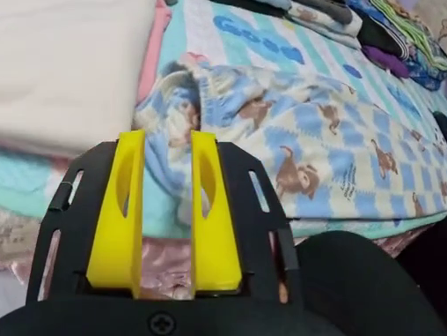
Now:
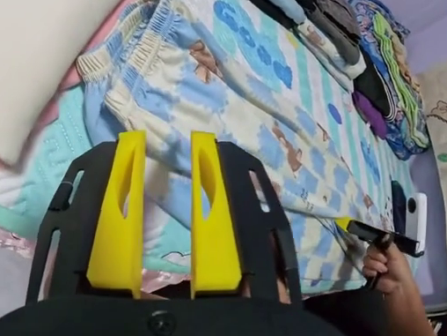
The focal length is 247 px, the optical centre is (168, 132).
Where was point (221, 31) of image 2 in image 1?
[228, 39]
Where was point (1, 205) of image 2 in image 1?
hidden
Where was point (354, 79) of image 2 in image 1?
[357, 36]
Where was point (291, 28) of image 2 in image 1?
[283, 15]
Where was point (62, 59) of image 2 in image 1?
[132, 82]
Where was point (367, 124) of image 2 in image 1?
[386, 71]
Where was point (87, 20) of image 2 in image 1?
[137, 54]
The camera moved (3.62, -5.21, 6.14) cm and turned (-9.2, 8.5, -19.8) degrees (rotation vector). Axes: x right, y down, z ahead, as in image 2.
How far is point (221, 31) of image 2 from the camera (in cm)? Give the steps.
Same point in image 1: (228, 39)
Lens distortion: too large to triangulate
Depth ≈ 45.4 cm
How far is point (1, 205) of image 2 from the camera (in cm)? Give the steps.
Same point in image 1: hidden, so can't triangulate
Depth ≈ 18.4 cm
